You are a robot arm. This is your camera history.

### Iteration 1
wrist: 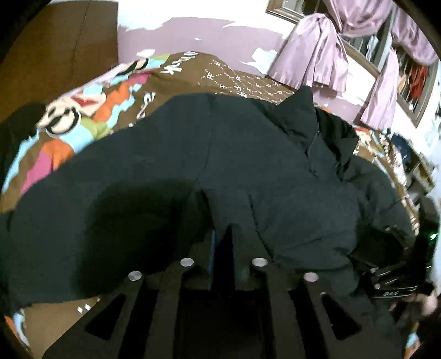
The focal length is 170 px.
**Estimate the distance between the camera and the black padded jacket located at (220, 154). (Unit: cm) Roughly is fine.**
around 17 cm

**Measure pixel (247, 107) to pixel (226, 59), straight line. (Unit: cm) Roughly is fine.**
around 81 cm


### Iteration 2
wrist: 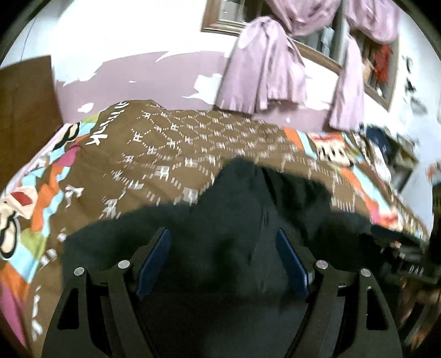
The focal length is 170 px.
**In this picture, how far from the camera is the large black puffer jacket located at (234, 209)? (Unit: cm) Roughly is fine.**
around 19 cm


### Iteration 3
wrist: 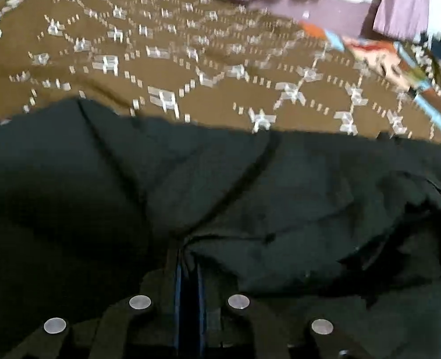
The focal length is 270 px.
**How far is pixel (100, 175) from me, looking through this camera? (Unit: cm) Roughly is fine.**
around 12 cm

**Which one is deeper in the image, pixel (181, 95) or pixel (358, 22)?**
pixel (358, 22)

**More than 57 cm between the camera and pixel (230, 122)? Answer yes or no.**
no


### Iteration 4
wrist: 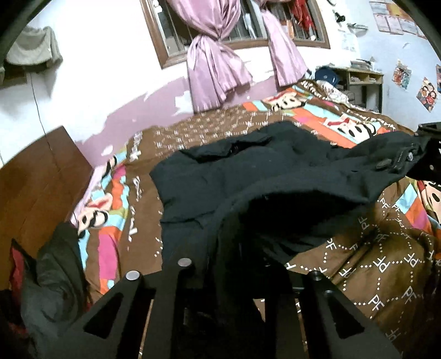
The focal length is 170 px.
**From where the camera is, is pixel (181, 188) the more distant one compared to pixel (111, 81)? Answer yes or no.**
no

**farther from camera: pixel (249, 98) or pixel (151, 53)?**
pixel (249, 98)

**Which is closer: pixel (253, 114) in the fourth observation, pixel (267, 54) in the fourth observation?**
pixel (253, 114) in the fourth observation

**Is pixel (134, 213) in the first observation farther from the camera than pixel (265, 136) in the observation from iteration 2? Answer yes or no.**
no

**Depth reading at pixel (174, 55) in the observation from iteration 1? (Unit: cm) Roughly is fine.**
around 59 cm

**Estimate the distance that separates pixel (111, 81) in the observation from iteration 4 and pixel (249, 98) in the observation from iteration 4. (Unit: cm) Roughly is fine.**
around 108 cm

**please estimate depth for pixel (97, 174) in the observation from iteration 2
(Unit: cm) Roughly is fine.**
around 31 cm

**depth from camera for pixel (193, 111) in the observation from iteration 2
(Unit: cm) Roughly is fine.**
around 70 cm

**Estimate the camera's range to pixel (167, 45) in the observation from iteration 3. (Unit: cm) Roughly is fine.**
around 40 cm

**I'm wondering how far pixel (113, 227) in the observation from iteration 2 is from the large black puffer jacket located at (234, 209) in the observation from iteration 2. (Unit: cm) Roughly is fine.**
around 14 cm

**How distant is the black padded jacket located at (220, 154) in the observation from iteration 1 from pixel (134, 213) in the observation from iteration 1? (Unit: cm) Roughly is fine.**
around 10 cm

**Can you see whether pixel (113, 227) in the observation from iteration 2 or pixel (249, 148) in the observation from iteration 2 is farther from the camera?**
pixel (249, 148) in the observation from iteration 2

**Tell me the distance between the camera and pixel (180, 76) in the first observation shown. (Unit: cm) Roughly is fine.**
around 48 cm

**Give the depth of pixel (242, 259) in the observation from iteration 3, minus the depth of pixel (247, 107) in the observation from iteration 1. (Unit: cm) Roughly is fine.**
-12 cm

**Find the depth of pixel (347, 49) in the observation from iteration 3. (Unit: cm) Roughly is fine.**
around 68 cm

